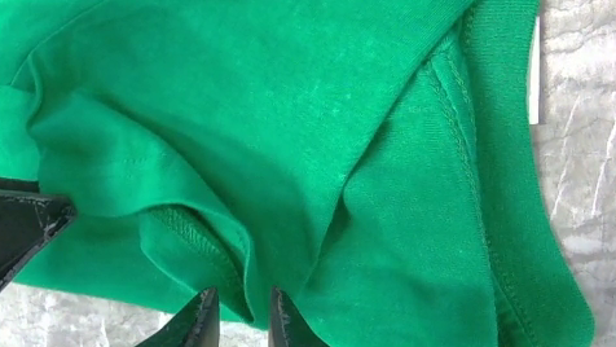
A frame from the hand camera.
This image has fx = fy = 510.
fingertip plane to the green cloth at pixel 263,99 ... 0.072 m.
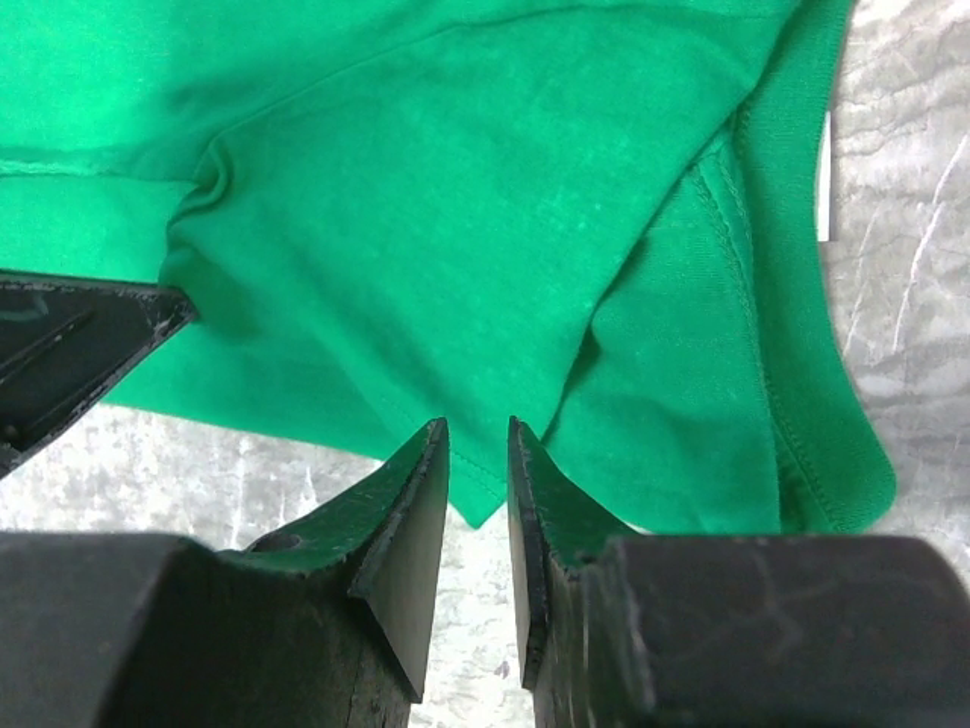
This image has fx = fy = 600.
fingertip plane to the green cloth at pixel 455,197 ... 0.074 m.
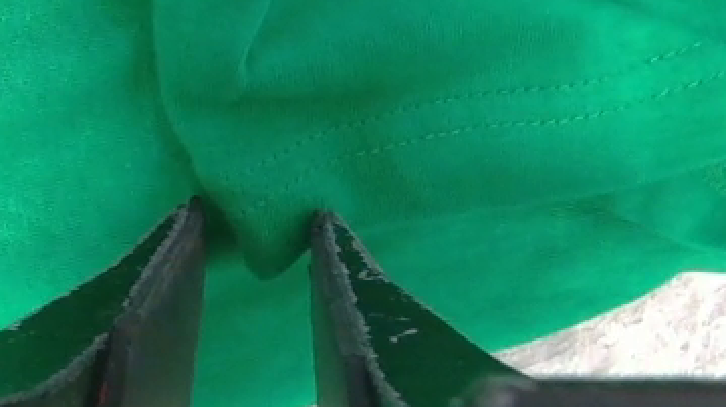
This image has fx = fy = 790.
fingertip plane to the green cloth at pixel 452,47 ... 0.023 m.
